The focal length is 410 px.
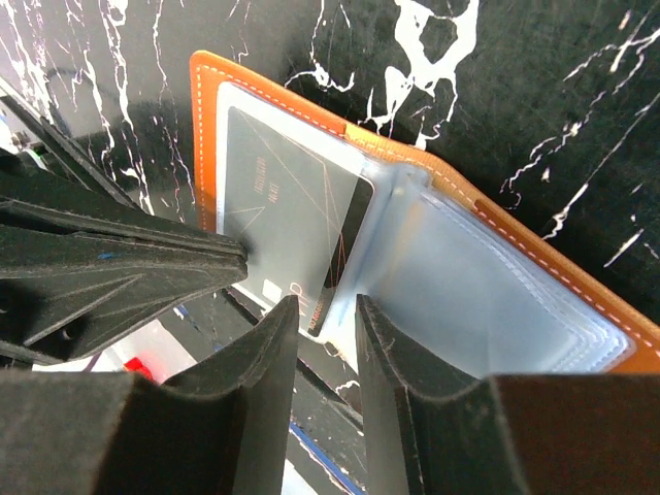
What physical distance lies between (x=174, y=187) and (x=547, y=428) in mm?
227

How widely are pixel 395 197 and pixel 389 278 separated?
0.029m

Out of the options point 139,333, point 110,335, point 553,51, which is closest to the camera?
point 553,51

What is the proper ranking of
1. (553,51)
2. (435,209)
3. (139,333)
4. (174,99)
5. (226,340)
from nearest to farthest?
(553,51) < (435,209) < (174,99) < (226,340) < (139,333)

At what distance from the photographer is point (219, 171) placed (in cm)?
15.1

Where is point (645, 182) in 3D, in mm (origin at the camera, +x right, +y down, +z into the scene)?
(66, -15, 84)

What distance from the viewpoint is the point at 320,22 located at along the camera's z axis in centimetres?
11.7

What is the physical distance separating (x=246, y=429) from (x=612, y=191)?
89 mm

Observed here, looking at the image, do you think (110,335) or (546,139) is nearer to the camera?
(546,139)

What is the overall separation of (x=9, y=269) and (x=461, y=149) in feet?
0.423

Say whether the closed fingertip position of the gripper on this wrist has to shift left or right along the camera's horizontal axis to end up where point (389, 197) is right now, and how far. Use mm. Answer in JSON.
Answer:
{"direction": "right", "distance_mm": 18}

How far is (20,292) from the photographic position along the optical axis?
0.441 ft

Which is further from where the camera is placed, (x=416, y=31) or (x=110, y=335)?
(x=110, y=335)

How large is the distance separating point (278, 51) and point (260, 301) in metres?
0.102

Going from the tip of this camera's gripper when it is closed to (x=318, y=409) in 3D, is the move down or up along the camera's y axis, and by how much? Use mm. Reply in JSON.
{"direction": "down", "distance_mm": 76}

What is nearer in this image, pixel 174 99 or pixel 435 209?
pixel 435 209

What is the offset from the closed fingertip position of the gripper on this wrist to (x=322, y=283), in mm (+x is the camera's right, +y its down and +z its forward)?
(-2, -8, 3)

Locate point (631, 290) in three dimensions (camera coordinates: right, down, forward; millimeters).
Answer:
(71, 9, 95)

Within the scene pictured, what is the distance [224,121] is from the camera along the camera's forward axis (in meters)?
0.136

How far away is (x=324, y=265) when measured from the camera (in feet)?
0.479

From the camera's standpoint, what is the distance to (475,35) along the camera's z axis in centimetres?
9.2

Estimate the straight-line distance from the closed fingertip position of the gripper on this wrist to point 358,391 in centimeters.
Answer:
7.0

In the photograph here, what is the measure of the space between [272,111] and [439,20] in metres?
0.054

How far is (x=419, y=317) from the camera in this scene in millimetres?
128

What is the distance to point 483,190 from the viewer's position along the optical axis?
0.355 feet

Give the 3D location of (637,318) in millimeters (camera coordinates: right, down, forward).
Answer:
(69, 15, 90)

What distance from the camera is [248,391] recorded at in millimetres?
64
